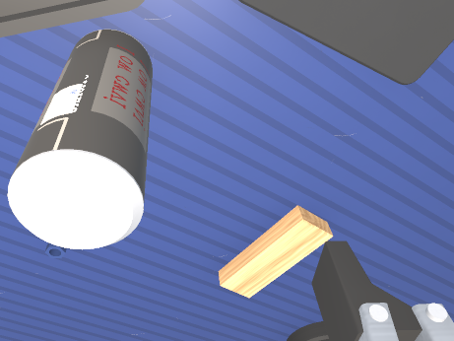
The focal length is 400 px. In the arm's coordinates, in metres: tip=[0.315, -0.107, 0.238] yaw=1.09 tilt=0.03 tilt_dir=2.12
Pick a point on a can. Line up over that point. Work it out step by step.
Can: at (89, 147)
Going straight down, the gripper lands at: (159, 61)
Offset right in the image ~ -0.023 m
Offset up in the image ~ 0.022 m, after correcting for the viewing angle (in raw pixels, the point is below the landing spot)
Image right, in the arm's axes = (cos(yaw), sin(yaw)) = (cos(1.09), sin(1.09)) = (0.462, 0.887)
Image up, in the arm's axes = (-sin(yaw), cos(yaw)) = (-0.887, 0.462)
Move = offset right * image right + offset up * image up = -0.023 * (0.462, 0.887) + 0.022 * (-0.887, 0.462) = (-0.030, -0.010) m
Goal = tip + move = (0.315, -0.107) + (-0.030, -0.010) = (0.285, -0.117) m
Length of the move = sqrt((-0.030)**2 + (-0.010)**2) = 0.032 m
Lined up already (within 0.02 m)? 0.032 >= 0.02, so no
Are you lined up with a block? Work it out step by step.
Block: at (275, 252)
Going straight down, the gripper lands at: (159, 61)
Offset right in the image ~ 0.096 m
Offset up in the image ~ -0.172 m
Image right, in the arm's axes = (cos(yaw), sin(yaw)) = (cos(1.09), sin(1.09)) = (0.462, 0.887)
Image up, in the arm's axes = (-sin(yaw), cos(yaw)) = (-0.887, 0.462)
Move = offset right * image right + offset up * image up = 0.096 * (0.462, 0.887) + (-0.172) * (-0.887, 0.462) = (0.197, 0.006) m
Goal = tip + move = (0.315, -0.107) + (0.197, 0.006) = (0.512, -0.101) m
Length of the move = sqrt(0.197**2 + 0.006**2) = 0.197 m
Lined up (within 0.02 m)? 0.197 >= 0.02, so no
